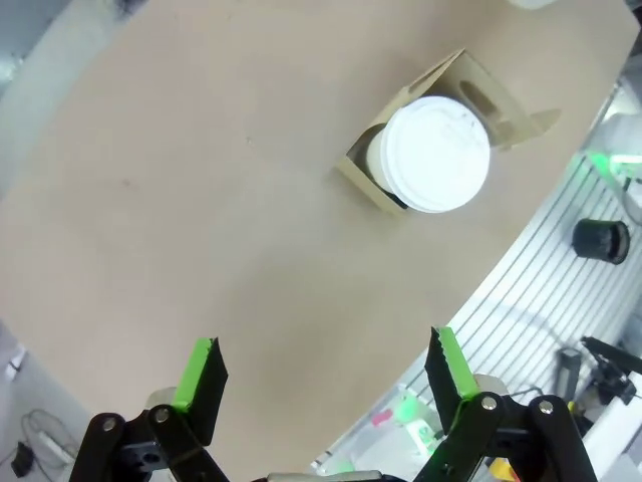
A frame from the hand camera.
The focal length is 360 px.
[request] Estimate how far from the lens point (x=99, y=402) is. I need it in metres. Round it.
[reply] 0.43
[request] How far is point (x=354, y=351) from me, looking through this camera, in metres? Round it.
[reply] 0.45
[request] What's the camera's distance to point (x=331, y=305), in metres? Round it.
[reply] 0.44
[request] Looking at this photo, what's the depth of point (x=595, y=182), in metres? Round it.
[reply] 0.59
